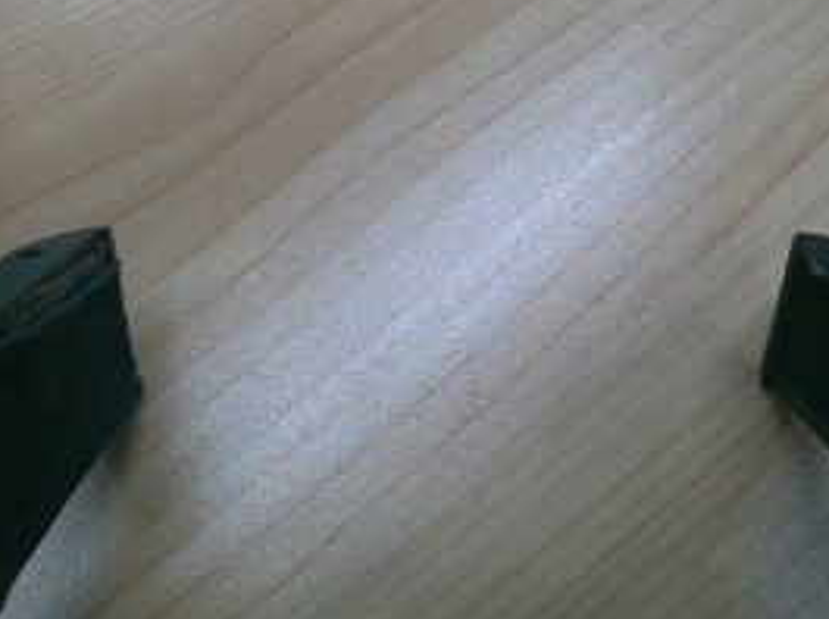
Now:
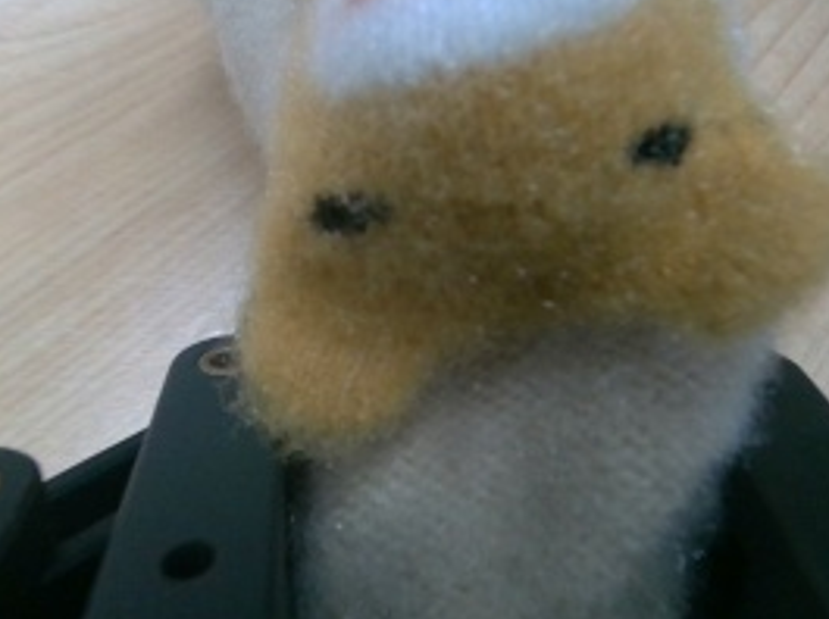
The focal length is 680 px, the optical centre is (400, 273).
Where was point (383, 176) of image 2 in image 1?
out of view
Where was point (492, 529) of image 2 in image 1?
out of view
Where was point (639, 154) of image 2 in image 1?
out of view
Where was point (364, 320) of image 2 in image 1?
out of view
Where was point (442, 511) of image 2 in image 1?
out of view
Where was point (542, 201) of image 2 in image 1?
out of view
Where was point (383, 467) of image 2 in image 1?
out of view
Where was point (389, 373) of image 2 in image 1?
out of view
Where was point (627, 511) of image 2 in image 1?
out of view
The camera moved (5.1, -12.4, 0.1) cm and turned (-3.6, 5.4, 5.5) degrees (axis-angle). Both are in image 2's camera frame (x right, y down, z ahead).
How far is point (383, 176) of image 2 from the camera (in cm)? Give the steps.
Match in image 1: out of view, so can't triangulate
Depth by eye ≈ 5.3 cm
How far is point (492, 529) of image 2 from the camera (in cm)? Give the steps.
Match in image 1: out of view, so can't triangulate
Depth by eye ≈ 6.2 cm
